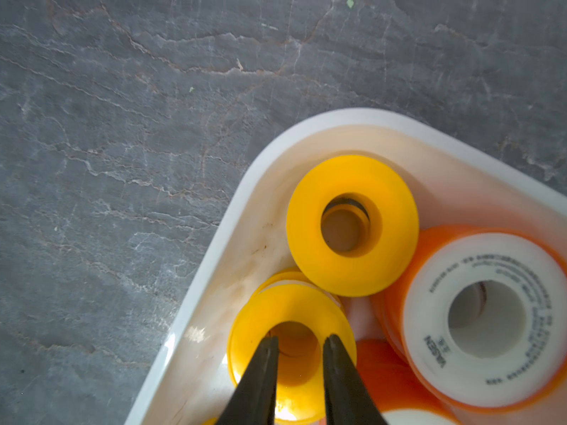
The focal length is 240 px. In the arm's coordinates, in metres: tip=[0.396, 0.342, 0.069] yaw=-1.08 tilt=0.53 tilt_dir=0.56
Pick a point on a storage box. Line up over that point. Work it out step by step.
Storage box: at (224, 236)
Where the gripper would land: (302, 334)
Gap right in the picture ≈ -0.027 m
Gap up in the picture ≈ 0.042 m
Picture right, in the arm's axes = (cos(yaw), sin(yaw)) = (cos(-1.08), sin(-1.08)) = (0.471, -0.882)
Picture up, in the arm's axes = (-sin(yaw), cos(yaw)) = (0.882, 0.471)
Move = gap right × picture right + gap up × picture up = -0.027 × (0.471, -0.882) + 0.042 × (0.882, 0.471) = (0.024, 0.044) m
New position = tip + move = (0.396, 0.342) + (0.024, 0.044) = (0.420, 0.386) m
Distance to move = √(0.024² + 0.044²) = 0.050 m
Lined up before the move (within 0.02 m)? 0.050 ≥ 0.02, so no
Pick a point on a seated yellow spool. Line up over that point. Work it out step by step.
Seated yellow spool: at (247, 345)
Where the gripper would land: (302, 334)
Gap right in the picture ≈ -0.024 m
Gap up in the picture ≈ -0.005 m
Picture right, in the arm's axes = (cos(yaw), sin(yaw)) = (cos(-1.08), sin(-1.08)) = (0.471, -0.882)
Picture up, in the arm's axes = (-sin(yaw), cos(yaw)) = (0.882, 0.471)
Move = gap right × picture right + gap up × picture up = -0.024 × (0.471, -0.882) + (-0.005) × (0.882, 0.471) = (-0.016, 0.019) m
New position = tip + move = (0.396, 0.342) + (-0.016, 0.019) = (0.380, 0.361) m
Distance to move = √((-0.016)² + 0.019²) = 0.025 m
Lined up before the move (within 0.02 m)? 0.025 ≥ 0.02, so no
